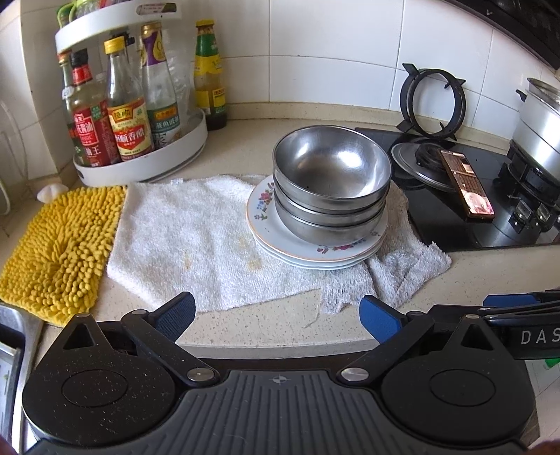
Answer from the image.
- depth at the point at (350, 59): 53 centimetres
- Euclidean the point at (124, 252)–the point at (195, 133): 26 centimetres
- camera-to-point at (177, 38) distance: 47 centimetres
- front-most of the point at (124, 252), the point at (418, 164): the point at (124, 252)
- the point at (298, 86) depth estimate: 58 centimetres
